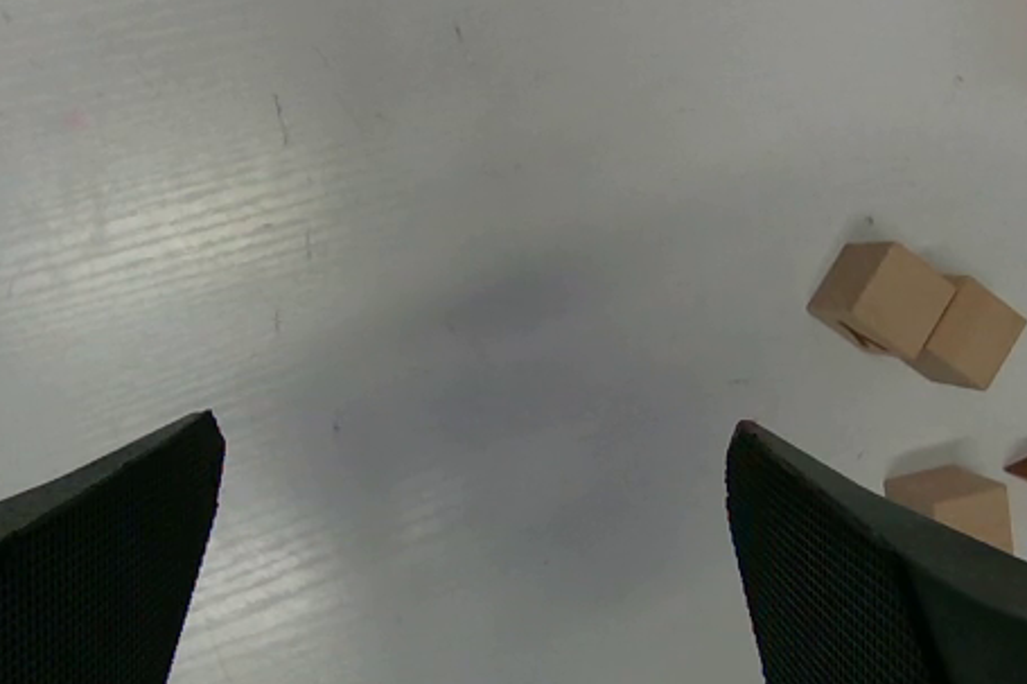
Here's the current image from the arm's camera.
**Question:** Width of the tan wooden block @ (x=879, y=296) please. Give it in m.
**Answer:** Approximately 0.039 metres.

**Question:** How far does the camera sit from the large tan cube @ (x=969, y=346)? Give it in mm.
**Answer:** It's about 303 millimetres away.

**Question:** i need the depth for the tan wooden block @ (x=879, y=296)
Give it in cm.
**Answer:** The camera is 29.5 centimetres from the tan wooden block @ (x=879, y=296).

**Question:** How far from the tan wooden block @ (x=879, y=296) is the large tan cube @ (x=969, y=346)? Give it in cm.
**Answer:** It comes to 3.9 centimetres.

